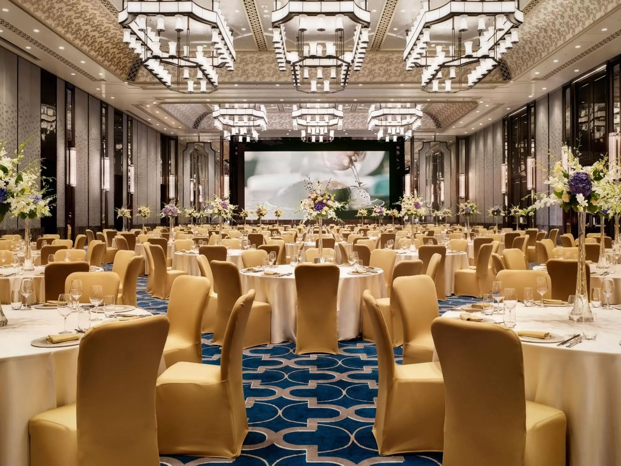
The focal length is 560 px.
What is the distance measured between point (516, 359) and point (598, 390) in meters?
0.56

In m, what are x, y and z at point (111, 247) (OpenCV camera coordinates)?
(-4.51, 0.33, 12.57)

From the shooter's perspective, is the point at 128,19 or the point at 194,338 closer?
the point at 194,338

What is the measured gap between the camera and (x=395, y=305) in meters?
5.39

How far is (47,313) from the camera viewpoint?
3357 mm

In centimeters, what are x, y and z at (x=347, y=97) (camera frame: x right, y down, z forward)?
(112, -404, 1652)

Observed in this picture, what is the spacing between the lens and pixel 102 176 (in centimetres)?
1754

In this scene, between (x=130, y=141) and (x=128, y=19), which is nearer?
(x=128, y=19)

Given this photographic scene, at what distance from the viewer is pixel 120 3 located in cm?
1173

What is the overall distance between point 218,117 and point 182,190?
32.2ft

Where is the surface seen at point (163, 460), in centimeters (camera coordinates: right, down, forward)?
(-80, 123, 301)

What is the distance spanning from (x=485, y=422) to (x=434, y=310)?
5.81 feet

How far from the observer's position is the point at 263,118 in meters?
16.3

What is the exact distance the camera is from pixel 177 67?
11297 mm

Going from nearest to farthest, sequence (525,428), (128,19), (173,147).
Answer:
(525,428)
(128,19)
(173,147)

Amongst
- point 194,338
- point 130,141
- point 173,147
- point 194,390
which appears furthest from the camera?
point 173,147

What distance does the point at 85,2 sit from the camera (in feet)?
37.1

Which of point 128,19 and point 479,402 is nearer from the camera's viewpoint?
point 479,402

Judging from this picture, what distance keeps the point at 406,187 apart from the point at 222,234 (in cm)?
1581

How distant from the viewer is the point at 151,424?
7.68 ft

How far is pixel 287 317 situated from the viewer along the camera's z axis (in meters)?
5.54

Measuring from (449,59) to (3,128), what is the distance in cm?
955

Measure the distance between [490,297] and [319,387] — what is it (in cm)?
172
